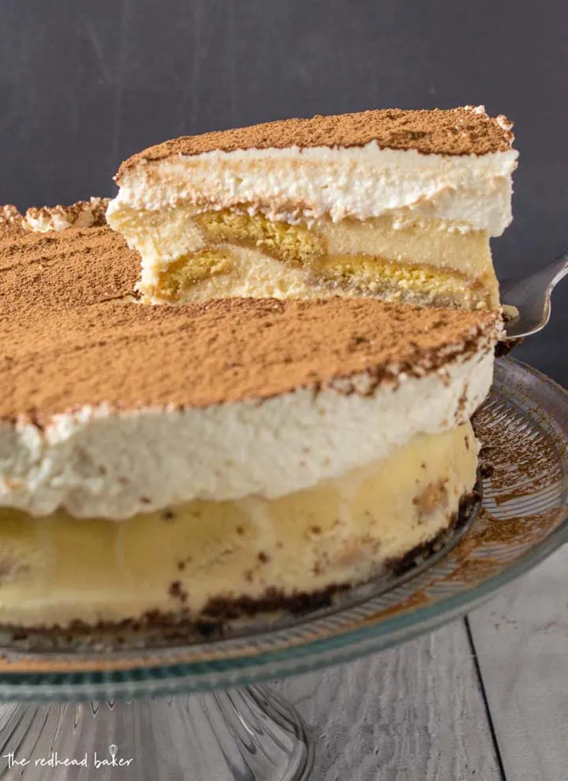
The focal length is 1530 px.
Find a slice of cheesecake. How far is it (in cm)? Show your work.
Pixel: (322, 210)
Endpoints: (110, 223), (508, 198)
Apparent size = sqrt((508 - 110)**2 + (223 - 198)**2) = 399 px
Physical size ~ 10.5 cm
Distance from the camera = focal length * physical size / apparent size = 1530 * 10.5 / 399 = 40.3 cm
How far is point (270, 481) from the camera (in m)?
0.304
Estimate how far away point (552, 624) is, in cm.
43.0
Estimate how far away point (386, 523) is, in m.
0.322
